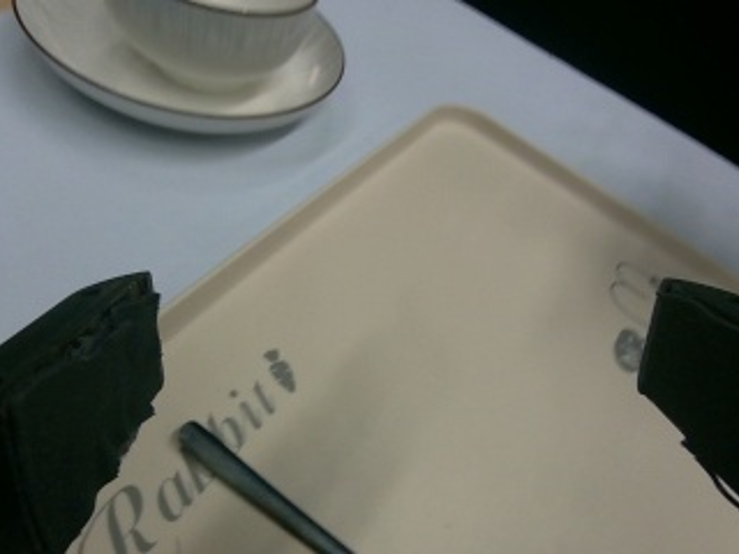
Estimate the camera's range to pixel (x=169, y=160).

Approx. 25.9 cm

how about pixel (x=566, y=181), is it farther than 60 cm from the camera

No

What's the camera's distance to pixel (x=435, y=324)?

Approx. 24.5 cm

